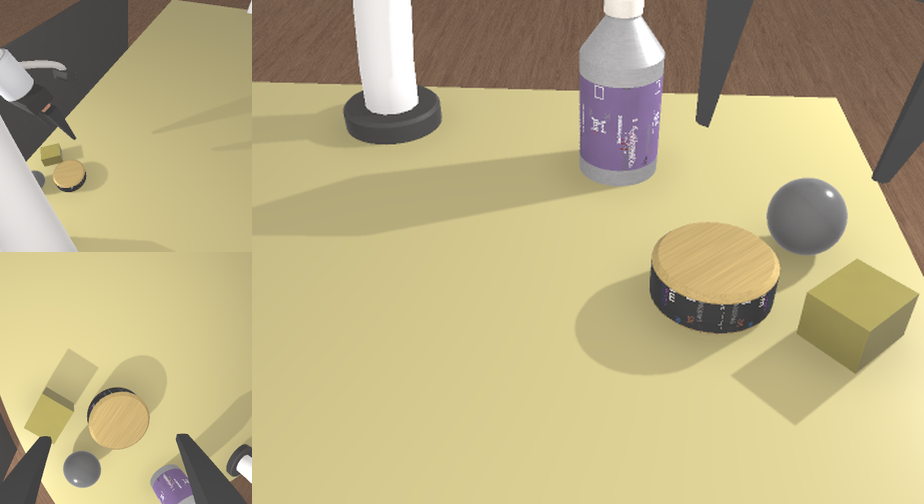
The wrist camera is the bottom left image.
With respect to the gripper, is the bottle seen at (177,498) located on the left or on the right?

right

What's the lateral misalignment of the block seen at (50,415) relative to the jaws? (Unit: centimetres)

Close to 7.7 centimetres left.

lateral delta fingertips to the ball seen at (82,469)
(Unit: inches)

Just about 1.6 inches left.

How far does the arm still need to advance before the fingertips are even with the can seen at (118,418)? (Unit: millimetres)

Looks like 98 millimetres.

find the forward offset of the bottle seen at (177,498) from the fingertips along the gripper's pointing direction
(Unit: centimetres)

Approximately 4.0 centimetres.

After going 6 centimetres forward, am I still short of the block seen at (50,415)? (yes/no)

Yes.

